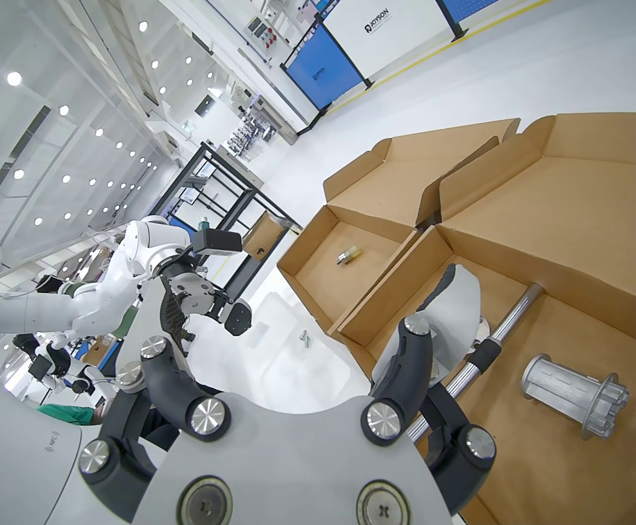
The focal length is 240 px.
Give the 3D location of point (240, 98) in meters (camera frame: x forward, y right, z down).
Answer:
(4.648, -1.271, -2.815)

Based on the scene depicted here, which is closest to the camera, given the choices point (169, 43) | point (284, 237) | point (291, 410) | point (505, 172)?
point (505, 172)

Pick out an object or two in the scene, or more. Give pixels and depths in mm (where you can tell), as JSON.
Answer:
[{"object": "ribbed metal cylinder", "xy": [572, 393]}, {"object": "metal rod", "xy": [513, 312], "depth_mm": 247}]

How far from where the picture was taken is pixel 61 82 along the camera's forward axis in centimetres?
283.2

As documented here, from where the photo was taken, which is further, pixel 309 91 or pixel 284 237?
pixel 309 91

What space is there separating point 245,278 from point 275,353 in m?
0.944

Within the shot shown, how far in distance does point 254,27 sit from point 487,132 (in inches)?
157.72

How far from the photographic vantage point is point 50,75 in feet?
8.637

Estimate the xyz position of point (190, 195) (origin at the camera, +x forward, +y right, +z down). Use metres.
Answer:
(3.177, -1.523, -0.640)

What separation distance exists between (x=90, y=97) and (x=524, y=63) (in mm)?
5105

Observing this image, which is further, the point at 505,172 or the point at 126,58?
the point at 126,58

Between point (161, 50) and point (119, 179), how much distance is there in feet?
8.082

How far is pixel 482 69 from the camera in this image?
163.6cm

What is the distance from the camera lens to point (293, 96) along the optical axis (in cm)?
383.5

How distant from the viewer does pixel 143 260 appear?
40.3 cm

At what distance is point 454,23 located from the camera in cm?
218.0

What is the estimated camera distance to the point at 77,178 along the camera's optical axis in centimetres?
397.0

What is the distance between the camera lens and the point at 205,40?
2.978 metres
